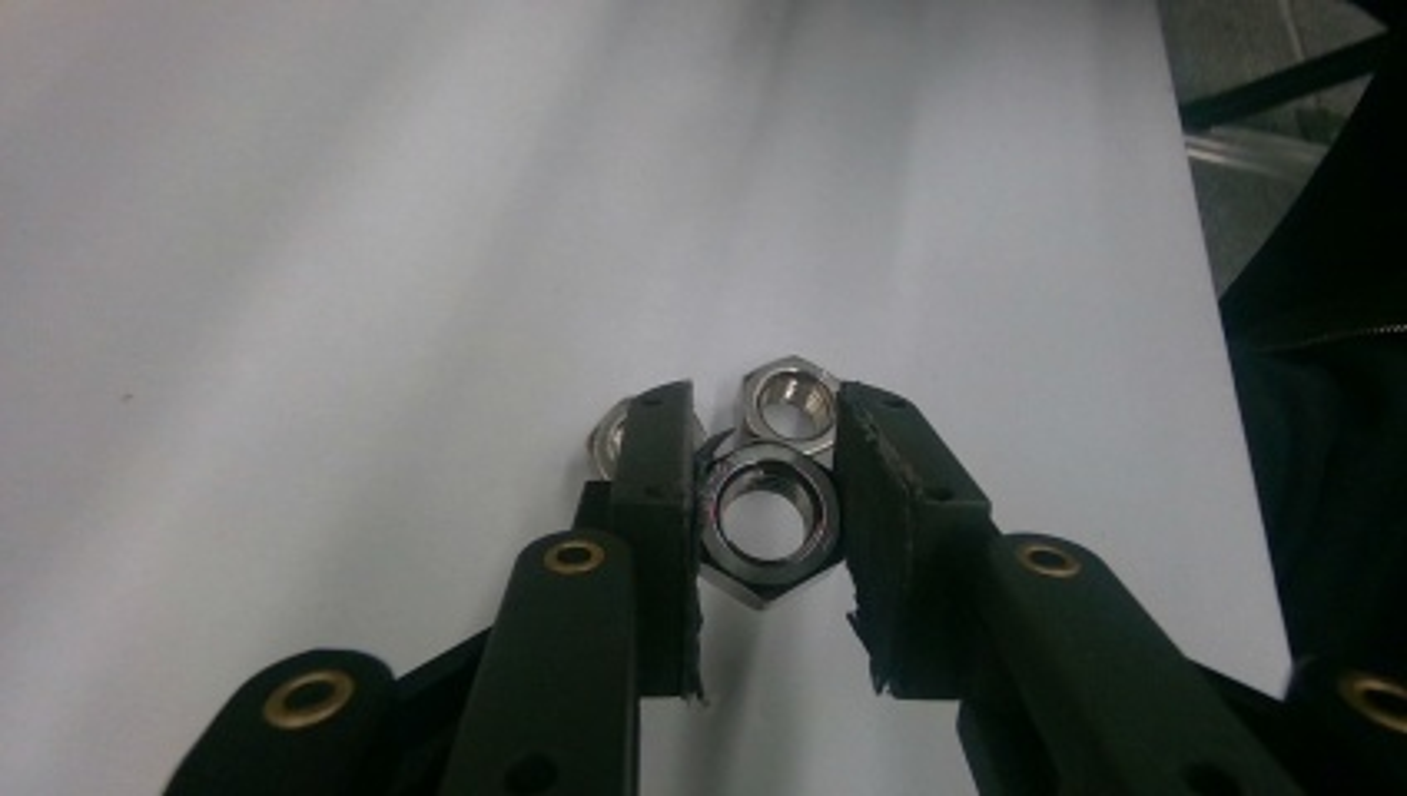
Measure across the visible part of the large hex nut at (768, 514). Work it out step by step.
Real size ≈ 2.2 cm
Edges: (764, 442), (773, 597)
Size in pixels = √((773 − 764)² + (597 − 442)²) = 155 px
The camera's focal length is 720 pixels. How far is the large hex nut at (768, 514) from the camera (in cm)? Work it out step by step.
Depth = focal length × real size ÷ size in pixels = 720 × 2.2 ÷ 155 = 10.2 cm
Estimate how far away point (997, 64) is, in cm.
21.3
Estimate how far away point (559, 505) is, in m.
0.136
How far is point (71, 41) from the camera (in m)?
0.180
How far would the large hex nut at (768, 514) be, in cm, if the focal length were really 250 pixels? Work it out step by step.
Depth = focal length × real size ÷ size in pixels = 250 × 2.2 ÷ 155 = 3.5 cm
